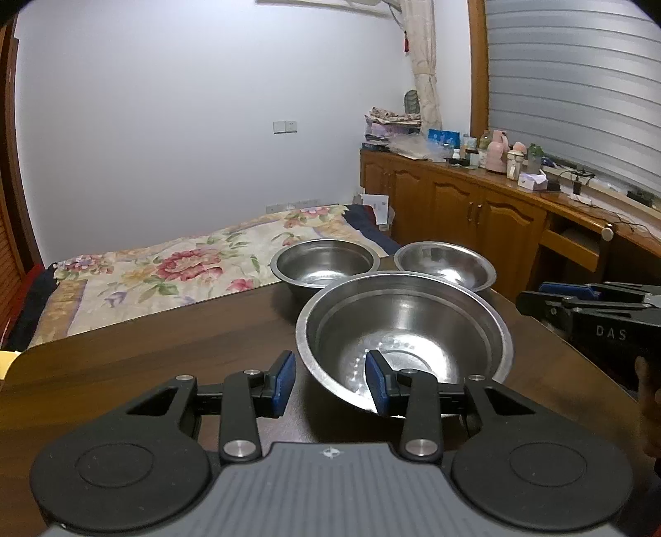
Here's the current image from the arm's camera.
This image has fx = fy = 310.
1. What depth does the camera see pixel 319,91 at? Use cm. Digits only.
189
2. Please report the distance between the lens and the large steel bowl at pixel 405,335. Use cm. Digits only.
31
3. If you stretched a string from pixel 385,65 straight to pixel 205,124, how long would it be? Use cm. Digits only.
146
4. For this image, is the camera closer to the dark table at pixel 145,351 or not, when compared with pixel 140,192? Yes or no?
yes
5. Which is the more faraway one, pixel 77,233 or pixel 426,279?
pixel 77,233
